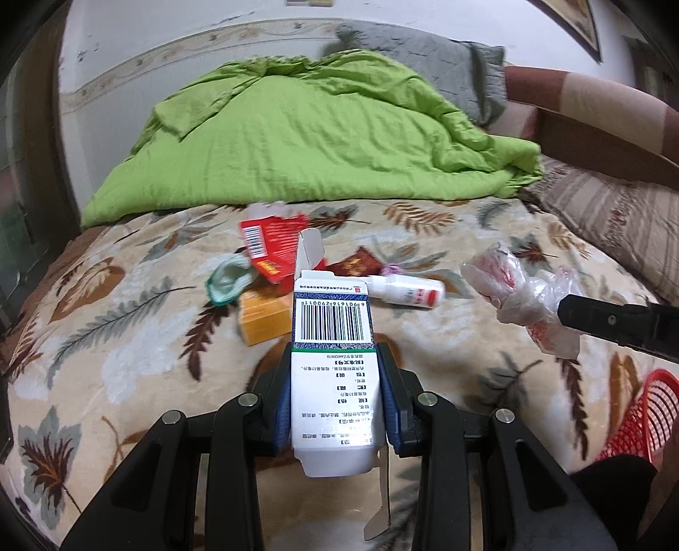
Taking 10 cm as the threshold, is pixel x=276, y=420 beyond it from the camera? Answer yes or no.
No

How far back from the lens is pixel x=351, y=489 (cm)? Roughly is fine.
Roughly 12 cm

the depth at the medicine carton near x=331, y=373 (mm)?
Roughly 94 mm

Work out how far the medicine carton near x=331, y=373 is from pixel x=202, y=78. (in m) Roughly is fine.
Roughly 0.86 m

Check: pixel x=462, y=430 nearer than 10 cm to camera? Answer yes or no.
Yes

